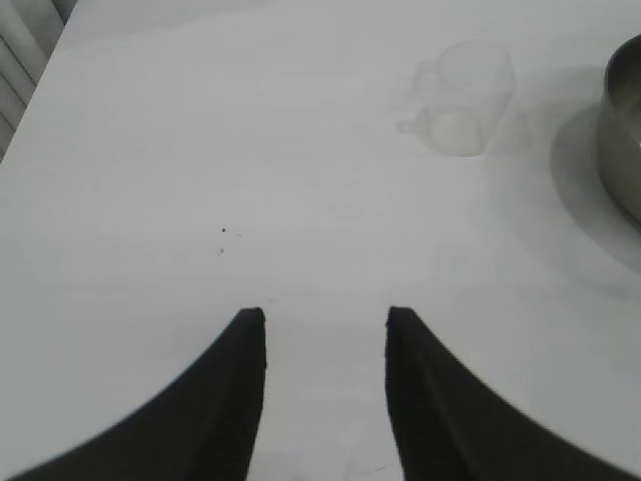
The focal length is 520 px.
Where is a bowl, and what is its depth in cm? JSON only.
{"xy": [623, 131], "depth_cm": 38.7}
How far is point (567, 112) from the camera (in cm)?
49.8
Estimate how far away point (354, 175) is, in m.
0.465
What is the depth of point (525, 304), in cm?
40.1
